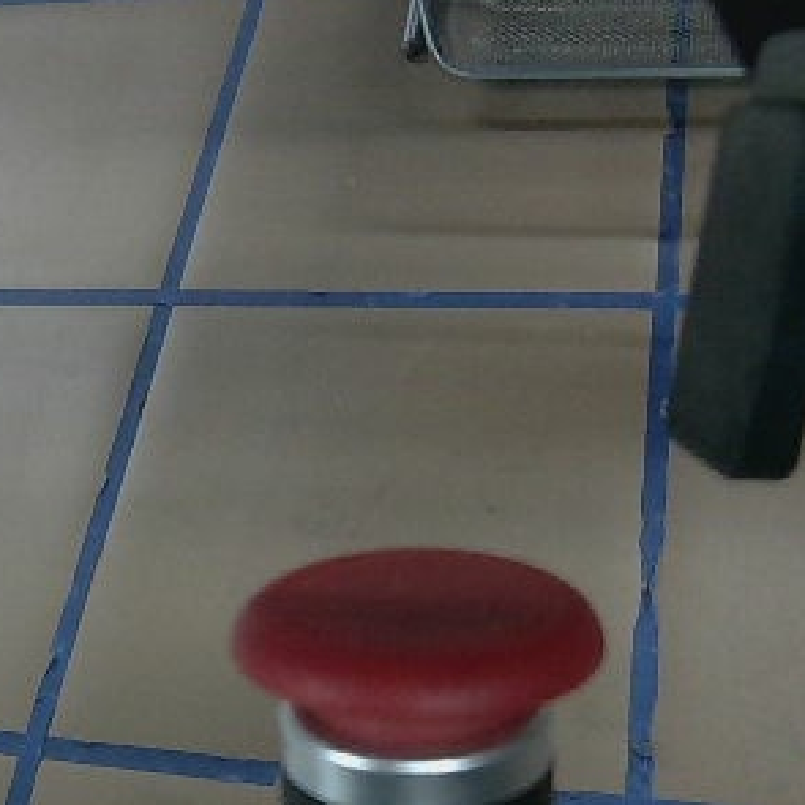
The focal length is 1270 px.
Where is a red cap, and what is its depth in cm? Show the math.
Position in the image: (413, 650)
Endpoints: (236, 653), (601, 653)
Size in the image = 601 − 236 = 365 px
Actual size ≈ 3.7 cm
Depth = focal length × actual size / size in the image = 1270 × 3.7 / 365 = 12.9 cm
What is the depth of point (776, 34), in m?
0.123
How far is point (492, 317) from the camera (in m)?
0.581
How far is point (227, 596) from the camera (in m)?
0.532
